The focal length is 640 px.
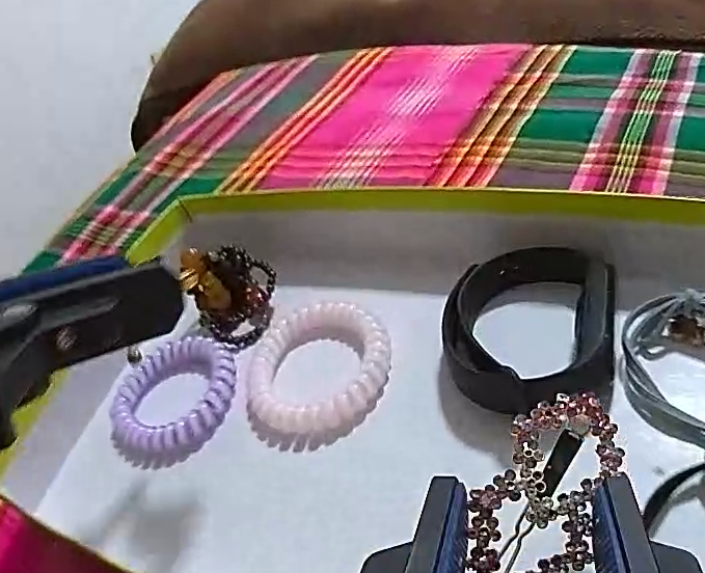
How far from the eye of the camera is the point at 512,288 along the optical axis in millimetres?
216

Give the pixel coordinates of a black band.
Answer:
(530, 343)

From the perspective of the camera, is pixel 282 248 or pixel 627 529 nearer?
pixel 627 529

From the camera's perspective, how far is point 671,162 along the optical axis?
0.249 metres

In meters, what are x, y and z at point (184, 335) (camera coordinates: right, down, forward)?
(-0.072, 0.019, 0.263)

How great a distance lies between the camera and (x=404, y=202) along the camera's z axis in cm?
23.2

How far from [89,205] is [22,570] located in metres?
0.250

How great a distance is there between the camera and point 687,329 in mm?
176

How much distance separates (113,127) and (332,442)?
5.167ft

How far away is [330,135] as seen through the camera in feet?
1.185

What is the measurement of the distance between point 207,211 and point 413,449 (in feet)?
0.502

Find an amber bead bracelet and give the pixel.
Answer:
(228, 280)

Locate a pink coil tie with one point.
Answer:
(319, 384)

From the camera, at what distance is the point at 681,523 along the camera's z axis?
13.7cm

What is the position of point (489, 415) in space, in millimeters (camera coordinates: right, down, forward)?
(40, 38, 183)

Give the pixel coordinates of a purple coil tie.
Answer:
(177,400)

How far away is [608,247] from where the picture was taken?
0.649ft

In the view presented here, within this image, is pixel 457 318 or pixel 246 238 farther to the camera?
pixel 246 238

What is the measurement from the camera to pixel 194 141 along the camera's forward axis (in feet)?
1.347

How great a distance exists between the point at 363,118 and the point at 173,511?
24.6 cm

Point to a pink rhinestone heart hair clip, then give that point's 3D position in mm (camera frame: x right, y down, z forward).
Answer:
(545,498), at (40, 46, 127)

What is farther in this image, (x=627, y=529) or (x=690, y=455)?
(x=690, y=455)
